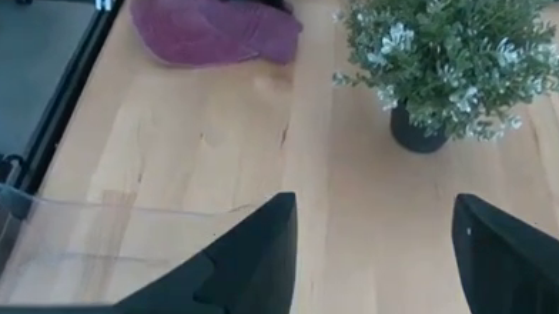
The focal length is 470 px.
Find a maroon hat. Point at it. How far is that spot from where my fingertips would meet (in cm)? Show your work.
Where the fingertips would meet: pixel (373, 230), depth ≈ 10.9 cm
Maroon hat: pixel (201, 29), depth ≈ 55.0 cm
Forward = object depth - fingertip depth = 55.0 - 10.9 = 44.1 cm
Right of the fingertips ≈ -16.1 cm
Down from the fingertips ≈ -16.4 cm
Distance = sqrt(forward^2 + right^2 + down^2) = sqrt(44.1^2 + (-16.1)^2 + (-16.4)^2) = 49.7 cm
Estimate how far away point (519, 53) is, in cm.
34.9
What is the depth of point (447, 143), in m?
0.522
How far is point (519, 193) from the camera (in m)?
0.492
